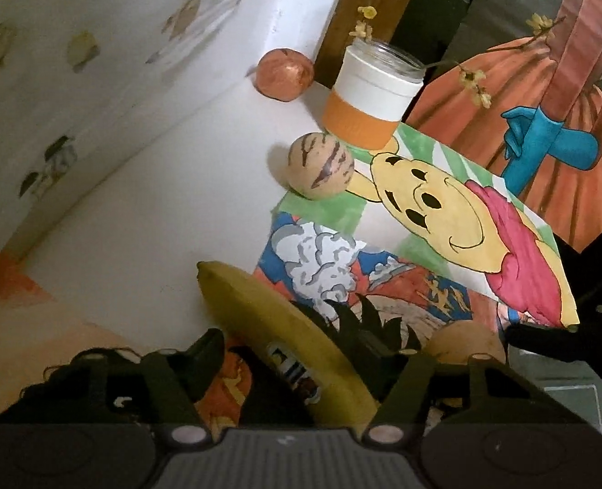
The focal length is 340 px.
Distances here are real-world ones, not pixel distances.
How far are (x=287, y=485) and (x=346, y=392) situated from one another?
0.098 metres

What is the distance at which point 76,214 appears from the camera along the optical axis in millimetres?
175

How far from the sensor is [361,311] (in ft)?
0.683

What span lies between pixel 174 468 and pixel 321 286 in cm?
16.6

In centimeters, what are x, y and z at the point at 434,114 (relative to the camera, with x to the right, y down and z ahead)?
(26.2, -25.6, 59.1)

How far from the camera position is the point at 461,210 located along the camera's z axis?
0.336 meters

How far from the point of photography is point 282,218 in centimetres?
23.3

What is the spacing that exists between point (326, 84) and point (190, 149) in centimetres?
23.8

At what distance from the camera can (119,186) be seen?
20.1 cm

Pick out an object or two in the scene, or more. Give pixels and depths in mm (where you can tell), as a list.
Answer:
- striped round fruit [320,165]: 231 mm
- patterned cloth wall [56,76]: 101 mm
- yellow banana [279,331]: 147 mm
- metal tray [565,390]
- red apple [284,73]: 327 mm

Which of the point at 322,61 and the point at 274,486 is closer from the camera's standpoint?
the point at 274,486

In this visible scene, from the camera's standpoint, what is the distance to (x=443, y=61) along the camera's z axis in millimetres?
511

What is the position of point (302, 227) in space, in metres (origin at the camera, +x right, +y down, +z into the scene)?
(0.001, -0.012, 0.232)

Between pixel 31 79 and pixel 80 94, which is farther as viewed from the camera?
pixel 80 94

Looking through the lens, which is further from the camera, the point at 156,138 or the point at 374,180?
the point at 374,180

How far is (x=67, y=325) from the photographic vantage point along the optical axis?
0.445 feet

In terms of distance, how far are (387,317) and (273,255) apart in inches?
3.30

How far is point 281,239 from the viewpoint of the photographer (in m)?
0.222
